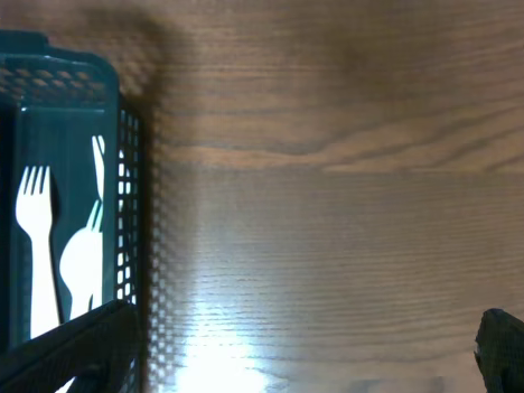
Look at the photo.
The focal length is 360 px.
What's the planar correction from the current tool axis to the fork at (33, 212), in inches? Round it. left 8 in, then down 2 in
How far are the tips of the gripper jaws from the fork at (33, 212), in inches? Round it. 11 in
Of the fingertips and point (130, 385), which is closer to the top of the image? the fingertips
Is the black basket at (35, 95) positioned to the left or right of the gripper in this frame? left
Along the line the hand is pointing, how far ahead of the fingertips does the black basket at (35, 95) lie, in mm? 202 mm
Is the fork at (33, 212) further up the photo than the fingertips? yes
